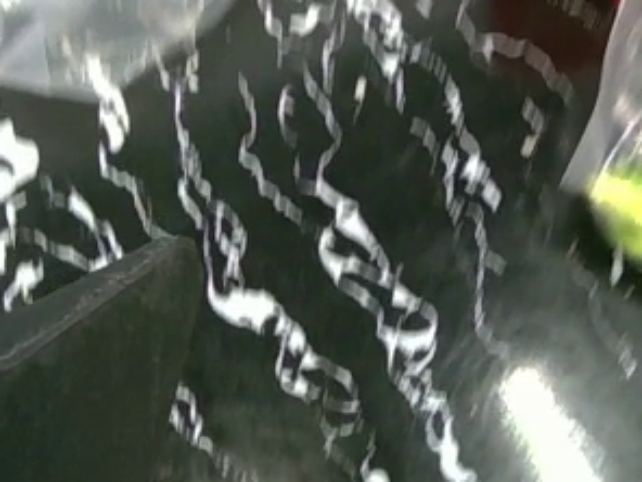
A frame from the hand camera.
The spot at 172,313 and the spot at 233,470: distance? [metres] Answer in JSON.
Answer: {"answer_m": 0.259}
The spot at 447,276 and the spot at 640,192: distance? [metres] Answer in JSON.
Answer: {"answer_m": 0.103}
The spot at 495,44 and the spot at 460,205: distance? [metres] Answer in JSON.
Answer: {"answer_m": 0.090}
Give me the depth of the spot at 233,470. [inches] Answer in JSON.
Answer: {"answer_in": 15.4}
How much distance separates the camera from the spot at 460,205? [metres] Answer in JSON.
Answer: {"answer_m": 0.411}
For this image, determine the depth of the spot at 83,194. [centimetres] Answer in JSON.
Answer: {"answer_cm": 42.6}
